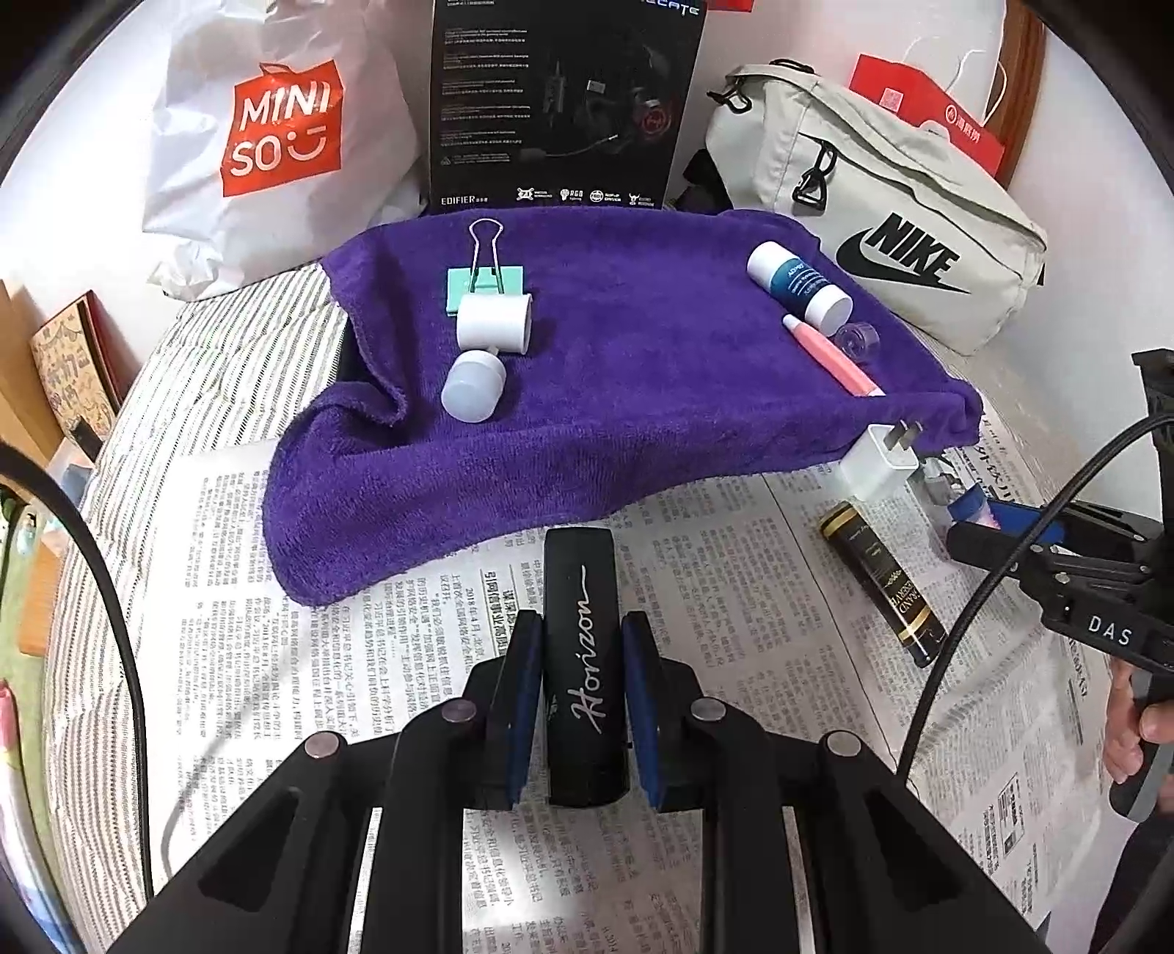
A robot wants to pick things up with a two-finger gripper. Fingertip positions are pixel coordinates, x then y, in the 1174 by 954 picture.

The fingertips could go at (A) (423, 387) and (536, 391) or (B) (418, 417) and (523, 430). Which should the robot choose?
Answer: A

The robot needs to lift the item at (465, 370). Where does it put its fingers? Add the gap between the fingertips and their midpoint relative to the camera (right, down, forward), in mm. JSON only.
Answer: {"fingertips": [[426, 396], [528, 403]], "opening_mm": 44, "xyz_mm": [-43, -46, 180]}

